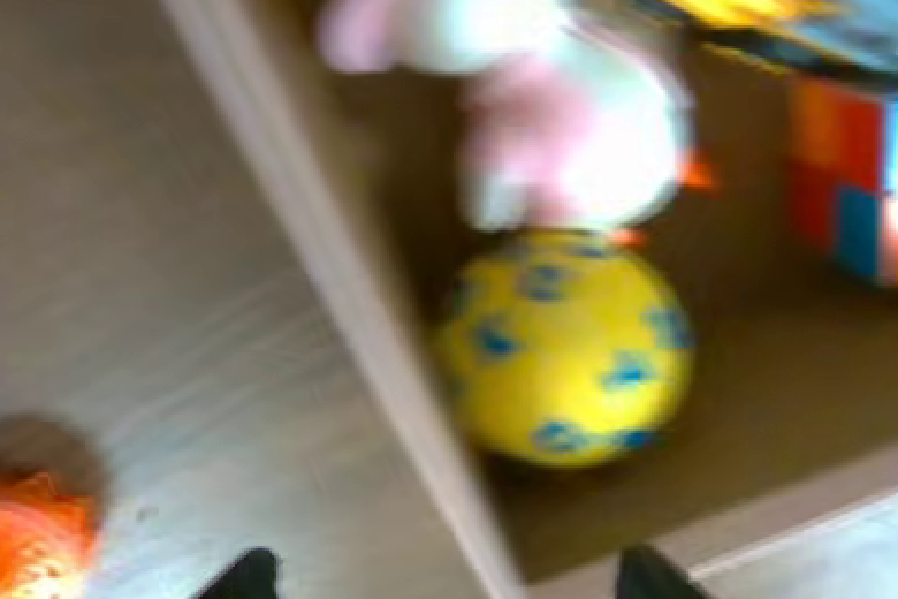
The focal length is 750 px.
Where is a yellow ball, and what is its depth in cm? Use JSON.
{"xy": [562, 344], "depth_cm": 18.3}
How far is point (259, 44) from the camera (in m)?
0.126
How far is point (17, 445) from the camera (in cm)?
25.5
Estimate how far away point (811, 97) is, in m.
0.217
